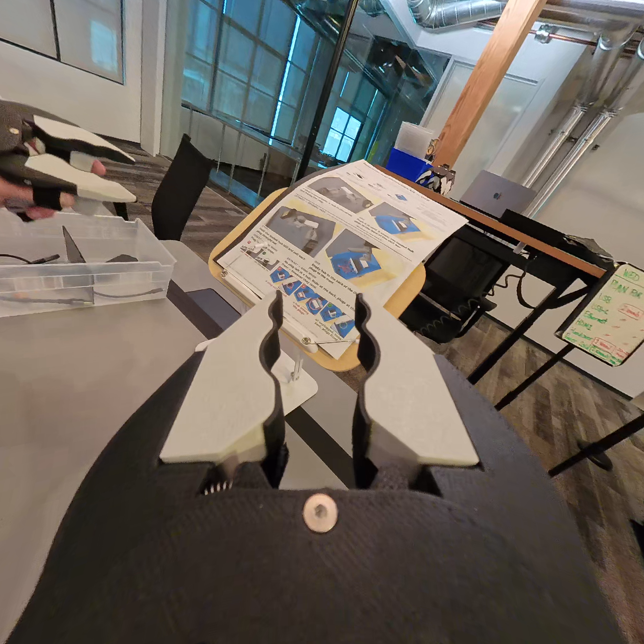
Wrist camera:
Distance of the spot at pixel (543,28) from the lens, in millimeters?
2549 millimeters

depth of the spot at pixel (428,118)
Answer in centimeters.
341.0 centimeters

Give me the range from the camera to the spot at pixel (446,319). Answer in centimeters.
178.5 centimeters

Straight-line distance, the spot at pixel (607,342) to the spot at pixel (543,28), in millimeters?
3280 millimeters

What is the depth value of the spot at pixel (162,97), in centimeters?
411.7 centimeters

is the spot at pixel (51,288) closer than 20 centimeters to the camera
no

